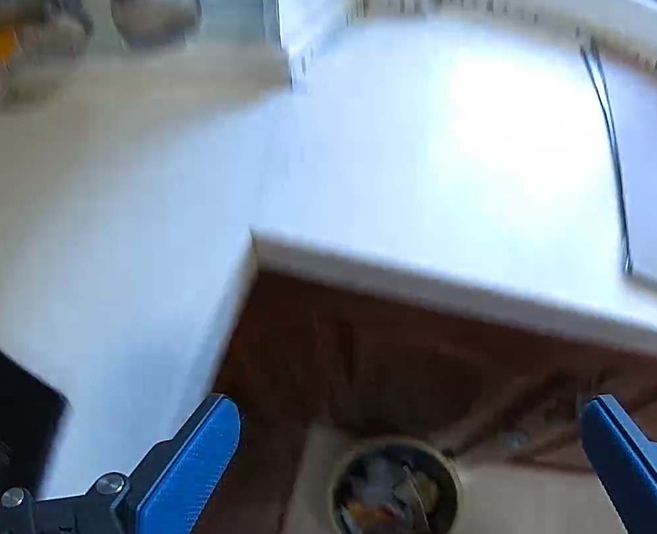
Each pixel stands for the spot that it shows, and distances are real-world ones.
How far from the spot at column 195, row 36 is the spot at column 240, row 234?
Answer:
0.252 meters.
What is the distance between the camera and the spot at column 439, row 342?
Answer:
0.348 meters.
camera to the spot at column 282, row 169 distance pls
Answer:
0.315 meters.
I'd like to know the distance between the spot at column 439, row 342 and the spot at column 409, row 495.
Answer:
0.539 meters.
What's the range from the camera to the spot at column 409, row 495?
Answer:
0.717 meters.
